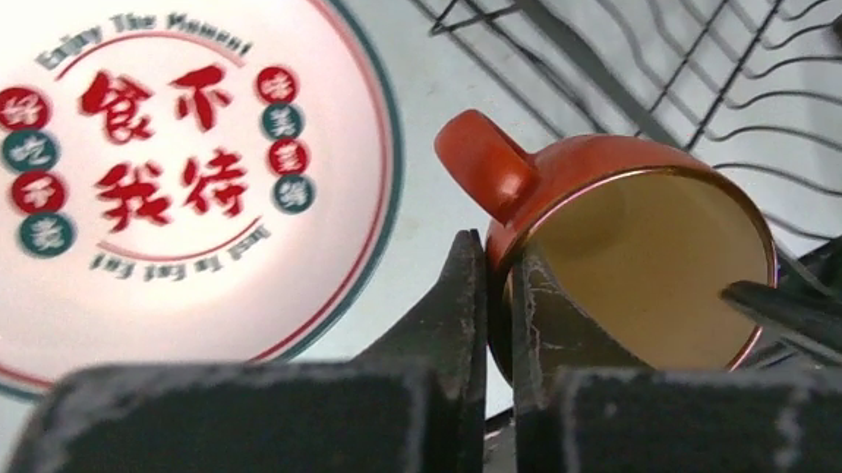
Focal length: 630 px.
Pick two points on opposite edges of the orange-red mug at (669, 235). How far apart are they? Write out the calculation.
Actual size ≈ 6.1 cm
Opposite edges: (487, 243), (770, 232)
Apparent size = √((770 - 487)² + (243 - 232)²) = 283 px
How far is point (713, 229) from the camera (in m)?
0.144
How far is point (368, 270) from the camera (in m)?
0.289
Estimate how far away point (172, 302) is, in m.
0.268
